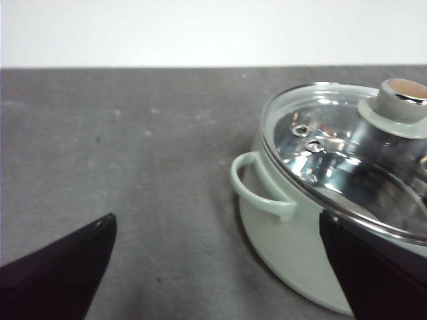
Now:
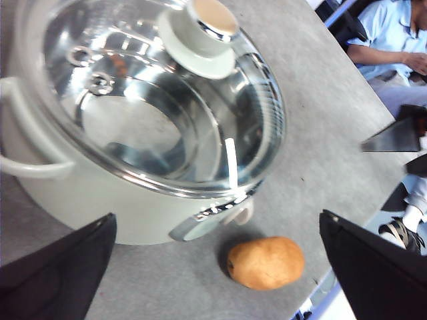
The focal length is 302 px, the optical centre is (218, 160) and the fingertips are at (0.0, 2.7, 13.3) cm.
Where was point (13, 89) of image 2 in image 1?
[256, 157]
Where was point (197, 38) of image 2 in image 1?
[397, 108]
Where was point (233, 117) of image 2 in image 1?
out of view
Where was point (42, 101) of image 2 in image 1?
[275, 157]
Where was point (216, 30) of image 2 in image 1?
[414, 97]
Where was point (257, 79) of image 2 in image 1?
out of view
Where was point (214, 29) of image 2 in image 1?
[412, 97]
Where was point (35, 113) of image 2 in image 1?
[270, 168]
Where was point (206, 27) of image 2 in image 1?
[404, 96]
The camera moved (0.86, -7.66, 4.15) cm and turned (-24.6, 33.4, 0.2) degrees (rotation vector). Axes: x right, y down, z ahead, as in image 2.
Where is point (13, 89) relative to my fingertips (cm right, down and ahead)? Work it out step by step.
In image 1: (256, 157)
Lens distortion: small
With the camera's turn undone = (256, 157) rotated by (24.6, -33.4, -0.2) degrees = (59, 5)
Parallax in y = 5 - 89 = -84 px
Pixels from centre = 5 - 160 = -155 px
Depth = (focal length · move down - pixels from centre · move ahead) / parallax = (302 · (-7.66) - (-155) · 4.15) / (-84) = (-2313.32 - (-643.25)) / (-84) = -1670.07 / (-84) = 19.9 cm
Right of the camera = (x - centre x) · depth / focal length = (13 - 218) · 19.9 / 302 = -13.5 cm
Down from the camera = (y - centre y) · depth / focal length = (89 - 160) · 19.9 / 302 = -4.7 cm
Offset = (right, down, depth) - fingertips = (-13.5, -4.7, 19.9) - (0.0, 2.7, 13.3) = (-13.5, -7.4, 6.6) cm
Would closing now pinch that exact spot? no
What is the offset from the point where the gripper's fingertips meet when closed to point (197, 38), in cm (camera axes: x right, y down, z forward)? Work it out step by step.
In image 1: (397, 108)
Lens distortion: small
With the camera's turn undone = (397, 108) rotated by (24.6, -33.4, -0.2) degrees = (213, -28)
Parallax in y = -28 - 38 = -66 px
Pixels from centre = -28 - 160 = -188 px
Depth = (focal length · move down - pixels from centre · move ahead) / parallax = (302 · (-7.66) - (-188) · 4.15) / (-66) = (-2313.32 - (-780.2)) / (-66) = -1533.12 / (-66) = 23.2 cm
Right of the camera = (x - centre x) · depth / focal length = (197 - 218) · 23.2 / 302 = -1.6 cm
Down from the camera = (y - centre y) · depth / focal length = (38 - 160) · 23.2 / 302 = -9.4 cm
Offset = (right, down, depth) - fingertips = (-1.6, -9.4, 23.2) - (0.0, 2.7, 13.3) = (-1.6, -12.1, 9.9) cm
Would closing now pinch that exact spot? no
